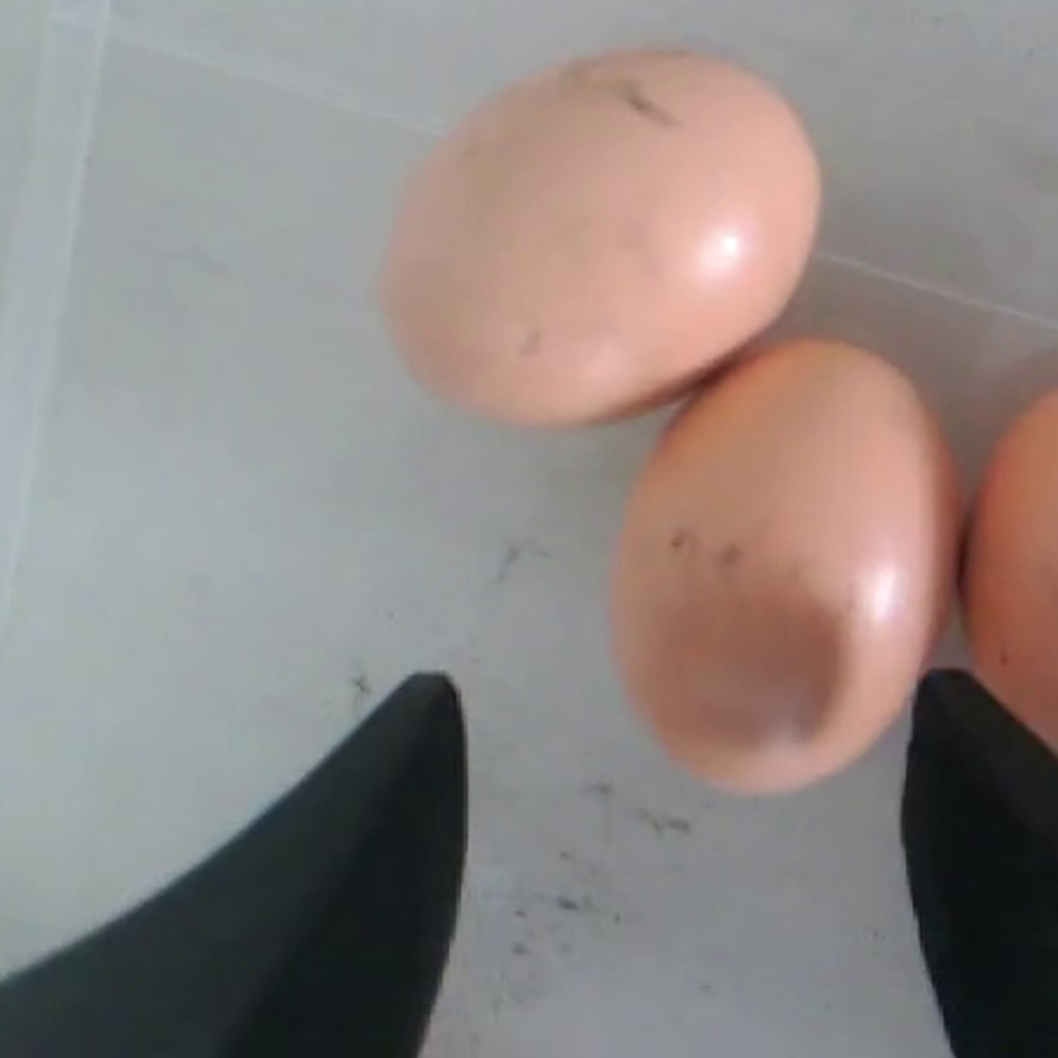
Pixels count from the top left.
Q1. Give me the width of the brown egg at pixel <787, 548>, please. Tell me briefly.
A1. Roughly 4.1 cm.

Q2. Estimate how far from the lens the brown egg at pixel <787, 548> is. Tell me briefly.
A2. I'd say 13.4 cm.

